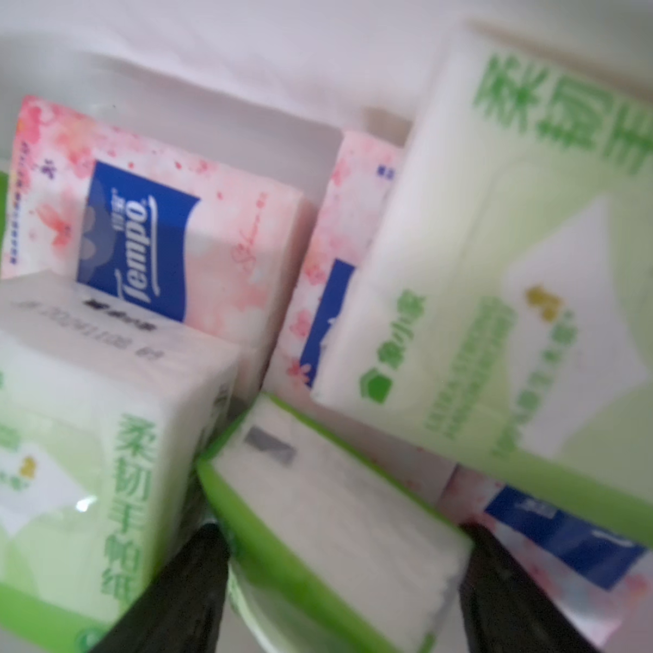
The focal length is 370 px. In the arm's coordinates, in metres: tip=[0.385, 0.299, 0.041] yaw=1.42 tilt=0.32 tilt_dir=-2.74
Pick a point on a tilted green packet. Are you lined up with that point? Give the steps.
Tilted green packet: at (326, 504)
Going straight down, the gripper lands at: (341, 537)
Offset right in the picture ≈ 0.000 m
Offset up in the picture ≈ 0.021 m
Picture right, in the arm's axes = (cos(yaw), sin(yaw)) = (cos(1.42), sin(1.42)) = (0.150, 0.989)
Picture up, in the arm's axes = (-sin(yaw), cos(yaw)) = (-0.989, 0.150)
Move = offset right × picture right + offset up × picture up = 0.000 × (0.150, 0.989) + 0.021 × (-0.989, 0.150) = (-0.021, 0.003) m
Goal = tip + move = (0.385, 0.299) + (-0.021, 0.003) = (0.364, 0.302) m
Distance to move = √((-0.021)² + 0.003²) = 0.021 m
Lined up (within 0.02 m)? 0.021 ≥ 0.02, so no
